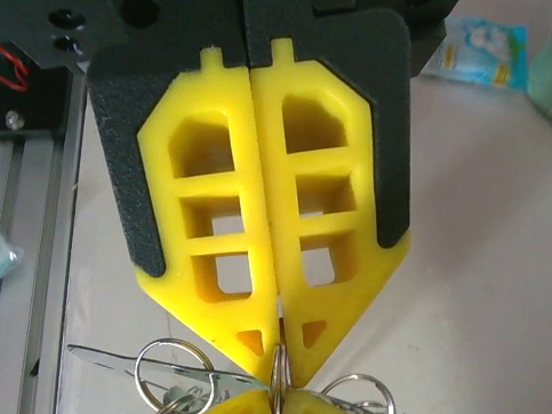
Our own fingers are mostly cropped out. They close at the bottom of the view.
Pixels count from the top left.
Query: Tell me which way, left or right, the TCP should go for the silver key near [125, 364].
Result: In this image, the silver key near [125, 364] sits on the gripper's left.
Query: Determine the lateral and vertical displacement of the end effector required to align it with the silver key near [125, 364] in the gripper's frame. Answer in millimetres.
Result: The in-plane displacement from the gripper axis to the silver key near [125, 364] amounts to 94 millimetres to the left and 116 millimetres down.
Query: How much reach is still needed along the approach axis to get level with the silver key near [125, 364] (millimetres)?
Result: Depth-wise, along the approach, the silver key near [125, 364] lies in front of the fingers by 149 millimetres.
